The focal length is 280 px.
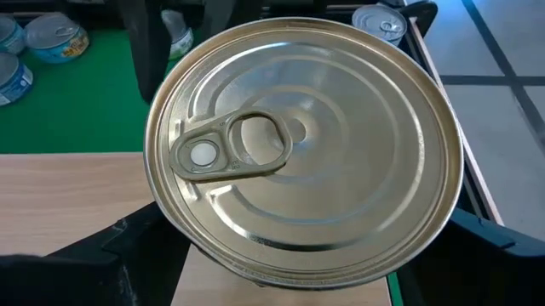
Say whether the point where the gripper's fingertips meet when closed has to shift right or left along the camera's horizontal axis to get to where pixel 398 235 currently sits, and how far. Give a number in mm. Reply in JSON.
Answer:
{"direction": "right", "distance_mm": 22}

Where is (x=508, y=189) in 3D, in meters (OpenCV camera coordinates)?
(1.039, 0.158, 1.197)

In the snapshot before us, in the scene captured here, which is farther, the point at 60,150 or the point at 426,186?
the point at 60,150

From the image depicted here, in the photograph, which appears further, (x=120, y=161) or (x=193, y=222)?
(x=120, y=161)

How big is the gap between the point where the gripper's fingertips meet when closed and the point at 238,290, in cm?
8.3

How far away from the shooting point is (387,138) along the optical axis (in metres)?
0.081

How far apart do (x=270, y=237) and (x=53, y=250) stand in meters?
0.172

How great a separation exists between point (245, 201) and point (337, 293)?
11.5 centimetres

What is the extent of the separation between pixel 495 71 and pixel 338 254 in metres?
1.961

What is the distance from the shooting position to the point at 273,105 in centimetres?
8.6

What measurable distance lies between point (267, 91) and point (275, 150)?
21mm

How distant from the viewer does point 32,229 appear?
176 mm

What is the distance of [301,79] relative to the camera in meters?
0.089

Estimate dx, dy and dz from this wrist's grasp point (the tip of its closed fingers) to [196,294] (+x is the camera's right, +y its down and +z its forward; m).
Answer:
(-0.054, 0.062, 0.048)

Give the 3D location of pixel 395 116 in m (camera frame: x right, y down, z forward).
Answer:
(0.037, -0.011, 0.083)

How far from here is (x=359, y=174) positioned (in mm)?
78

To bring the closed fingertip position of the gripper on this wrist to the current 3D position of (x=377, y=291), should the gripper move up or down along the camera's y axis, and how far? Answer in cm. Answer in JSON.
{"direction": "down", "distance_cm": 6.0}

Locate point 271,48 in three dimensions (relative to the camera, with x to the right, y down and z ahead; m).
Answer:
(0.000, -0.035, 0.092)

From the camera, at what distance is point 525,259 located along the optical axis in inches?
2.18

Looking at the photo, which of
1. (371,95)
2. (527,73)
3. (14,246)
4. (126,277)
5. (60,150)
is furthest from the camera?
(527,73)

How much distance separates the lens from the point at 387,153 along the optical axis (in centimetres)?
8.0

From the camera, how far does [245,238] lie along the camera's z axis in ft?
0.232

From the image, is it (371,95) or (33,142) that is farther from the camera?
(33,142)

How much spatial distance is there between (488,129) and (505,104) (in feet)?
0.689

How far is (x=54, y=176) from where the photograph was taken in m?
0.194

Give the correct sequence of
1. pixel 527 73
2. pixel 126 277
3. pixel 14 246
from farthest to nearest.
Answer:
pixel 527 73 → pixel 14 246 → pixel 126 277

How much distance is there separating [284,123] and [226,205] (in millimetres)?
28
